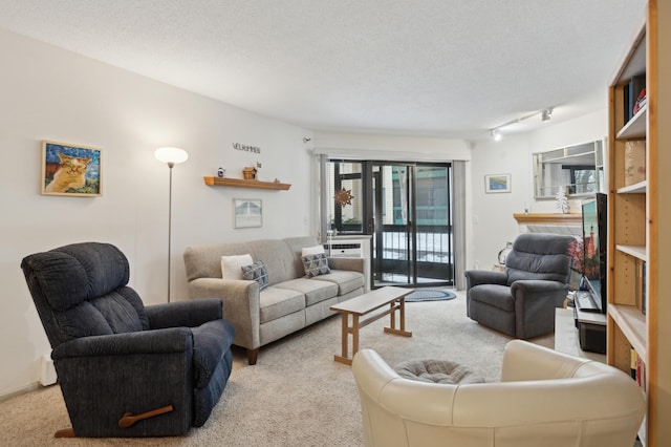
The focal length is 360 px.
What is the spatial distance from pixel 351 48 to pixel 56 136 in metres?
2.31

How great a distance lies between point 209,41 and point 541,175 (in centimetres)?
501

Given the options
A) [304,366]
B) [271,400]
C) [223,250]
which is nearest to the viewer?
[271,400]

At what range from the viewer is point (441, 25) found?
93.4 inches

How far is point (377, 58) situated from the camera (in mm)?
2846

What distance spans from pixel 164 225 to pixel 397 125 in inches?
128

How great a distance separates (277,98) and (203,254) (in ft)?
5.89

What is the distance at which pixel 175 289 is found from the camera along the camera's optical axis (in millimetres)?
3502

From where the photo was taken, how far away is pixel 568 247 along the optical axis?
12.0 ft

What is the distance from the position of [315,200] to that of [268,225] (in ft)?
3.14

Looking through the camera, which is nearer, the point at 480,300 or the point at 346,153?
the point at 480,300

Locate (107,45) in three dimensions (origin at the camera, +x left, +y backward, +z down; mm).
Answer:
(1679, -2623, -1308)

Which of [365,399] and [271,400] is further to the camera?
[271,400]

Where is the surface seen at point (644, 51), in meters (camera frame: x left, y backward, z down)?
(-1.13, -1.30, -0.63)

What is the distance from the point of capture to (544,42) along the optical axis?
2615mm

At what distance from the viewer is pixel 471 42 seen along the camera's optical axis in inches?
102

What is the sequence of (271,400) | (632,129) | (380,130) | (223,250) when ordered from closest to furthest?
(632,129), (271,400), (223,250), (380,130)

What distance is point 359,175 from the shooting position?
5.66 m

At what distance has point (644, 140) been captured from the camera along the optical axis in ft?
5.30

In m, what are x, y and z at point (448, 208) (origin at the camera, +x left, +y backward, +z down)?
(-1.91, -6.03, -0.26)

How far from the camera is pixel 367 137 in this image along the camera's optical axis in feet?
18.1

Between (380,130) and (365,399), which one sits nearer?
(365,399)

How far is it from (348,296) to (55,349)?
287 centimetres
